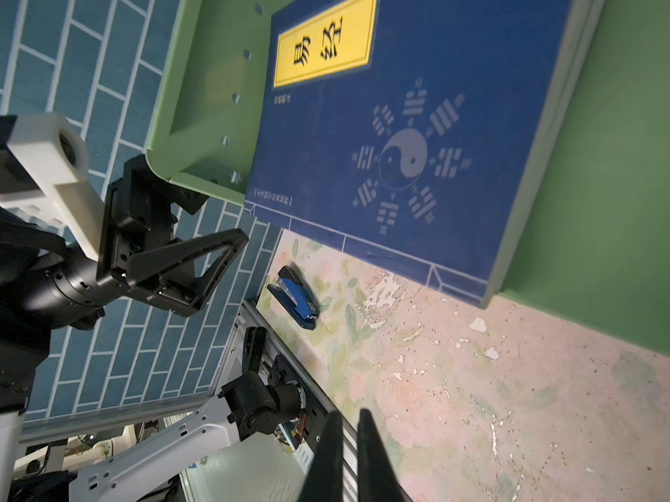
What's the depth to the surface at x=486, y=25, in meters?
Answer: About 0.10 m.
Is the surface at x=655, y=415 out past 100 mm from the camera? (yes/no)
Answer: Yes.
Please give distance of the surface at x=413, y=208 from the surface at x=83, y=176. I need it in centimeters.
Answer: About 20 cm.
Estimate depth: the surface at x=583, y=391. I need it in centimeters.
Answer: About 28 cm.
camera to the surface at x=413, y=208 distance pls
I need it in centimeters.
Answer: About 12 cm.
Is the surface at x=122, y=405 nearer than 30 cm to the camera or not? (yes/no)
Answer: No.
